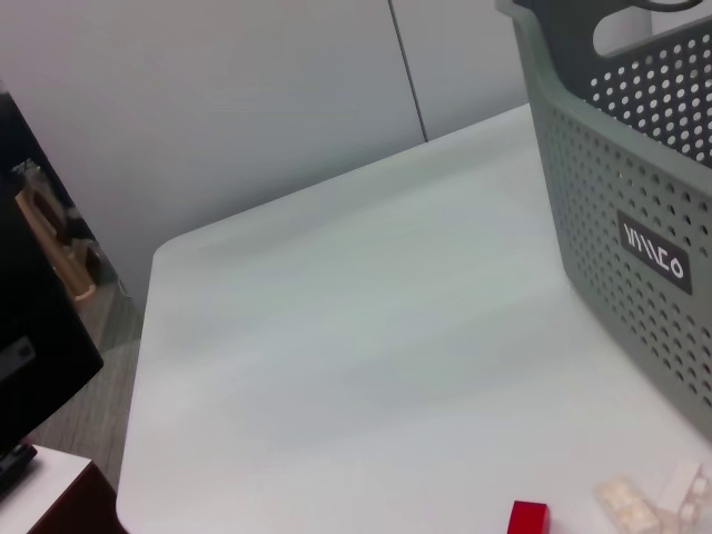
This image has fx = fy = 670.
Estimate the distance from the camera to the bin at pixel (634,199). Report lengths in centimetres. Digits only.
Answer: 30.2
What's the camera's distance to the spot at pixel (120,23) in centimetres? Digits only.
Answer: 67.8
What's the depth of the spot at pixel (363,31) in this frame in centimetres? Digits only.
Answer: 72.3
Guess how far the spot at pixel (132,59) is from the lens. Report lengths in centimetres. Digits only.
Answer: 69.6
